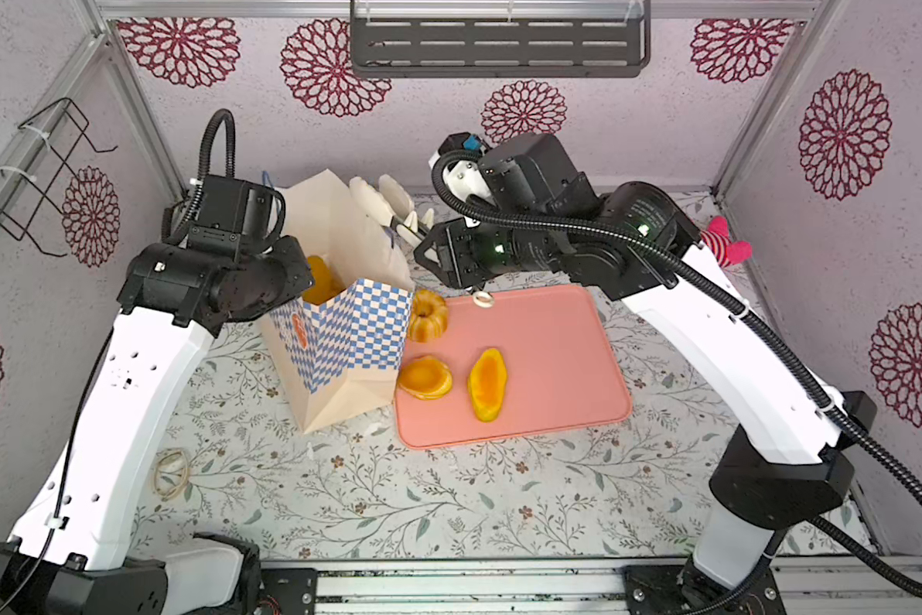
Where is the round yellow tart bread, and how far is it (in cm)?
(426, 377), 90.7 cm
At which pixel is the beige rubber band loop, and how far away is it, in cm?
(158, 460), 85.8 cm
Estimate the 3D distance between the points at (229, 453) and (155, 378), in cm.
51.3
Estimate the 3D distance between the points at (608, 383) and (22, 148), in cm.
93.6
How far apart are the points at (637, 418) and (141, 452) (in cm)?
74.7
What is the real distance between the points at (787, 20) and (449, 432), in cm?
90.4
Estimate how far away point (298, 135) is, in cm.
118.2
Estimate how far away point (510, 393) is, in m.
0.936
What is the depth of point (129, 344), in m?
0.443
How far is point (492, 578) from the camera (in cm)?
78.5
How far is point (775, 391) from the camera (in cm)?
42.6
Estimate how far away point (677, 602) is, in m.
0.746
